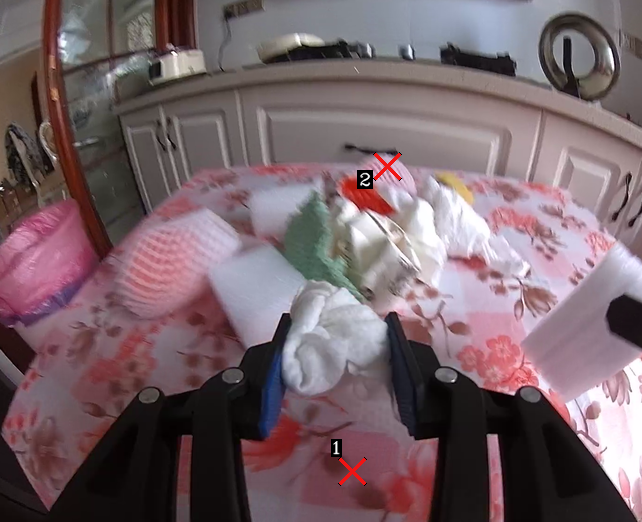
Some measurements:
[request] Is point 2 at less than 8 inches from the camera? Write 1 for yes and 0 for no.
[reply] 0
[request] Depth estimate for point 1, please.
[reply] ~5.5 inches
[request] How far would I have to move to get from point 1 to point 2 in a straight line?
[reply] ~12.7 inches
